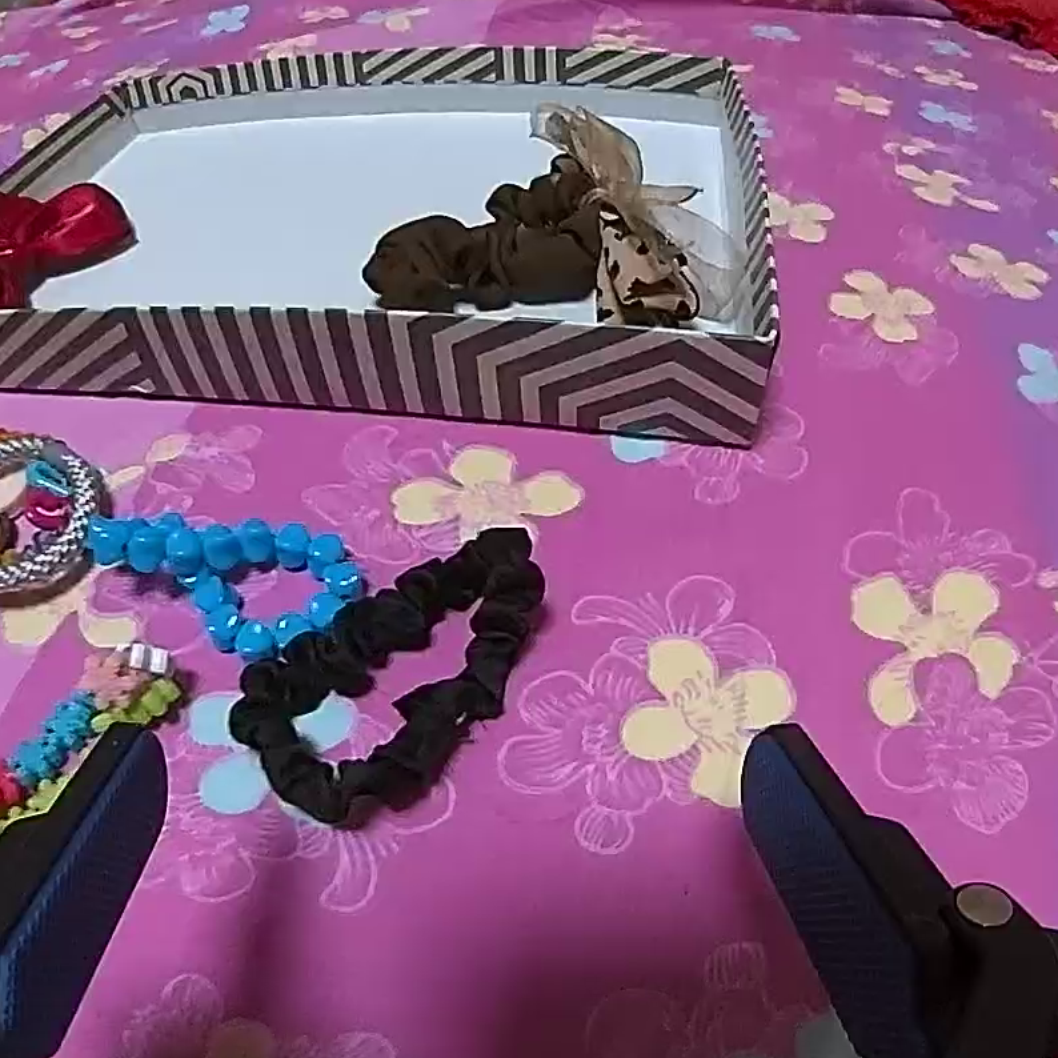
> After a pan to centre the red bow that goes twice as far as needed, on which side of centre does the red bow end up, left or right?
right
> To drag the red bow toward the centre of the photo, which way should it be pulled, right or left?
right
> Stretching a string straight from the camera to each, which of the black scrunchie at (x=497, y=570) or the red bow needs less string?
the black scrunchie
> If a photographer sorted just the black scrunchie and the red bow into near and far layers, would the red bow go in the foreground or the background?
the background
